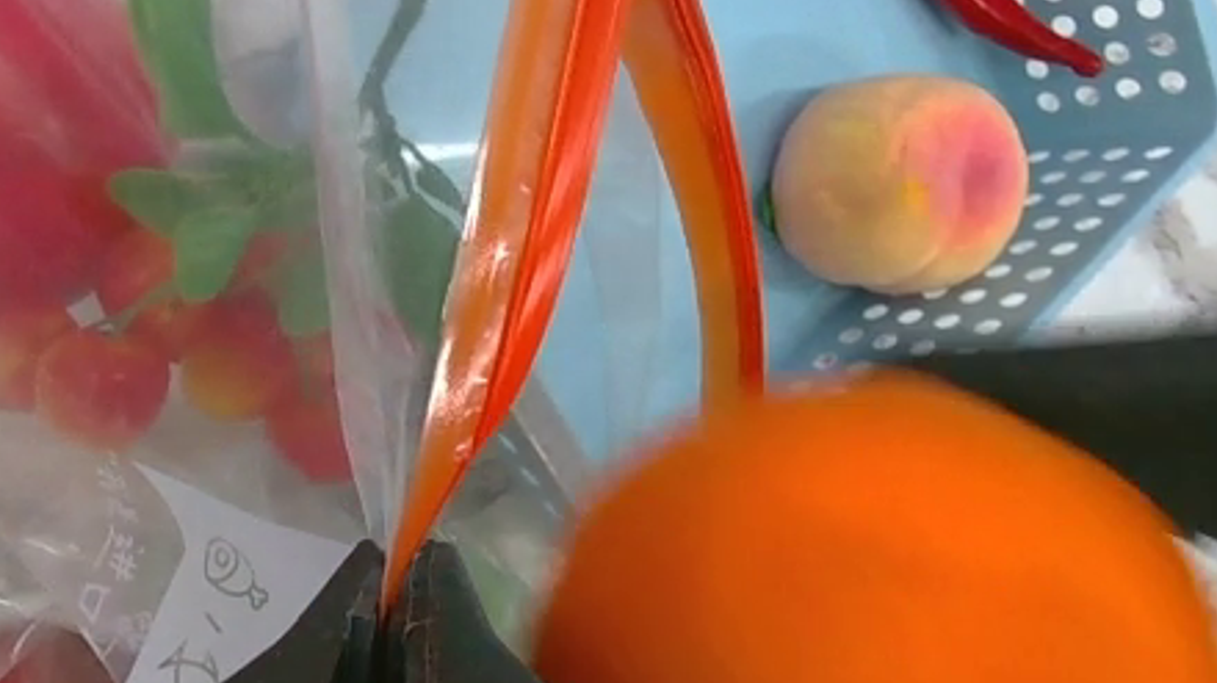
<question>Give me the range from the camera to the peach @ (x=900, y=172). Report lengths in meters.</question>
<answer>The peach @ (x=900, y=172) sits about 0.345 meters away.</answer>
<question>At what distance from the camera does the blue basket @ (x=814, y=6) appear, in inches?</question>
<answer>About 15.6 inches from the camera.</answer>
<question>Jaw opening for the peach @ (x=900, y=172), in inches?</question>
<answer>Maybe 3.2 inches.</answer>
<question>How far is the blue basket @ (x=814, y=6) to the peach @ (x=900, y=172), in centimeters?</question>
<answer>Around 8.9 centimeters.</answer>
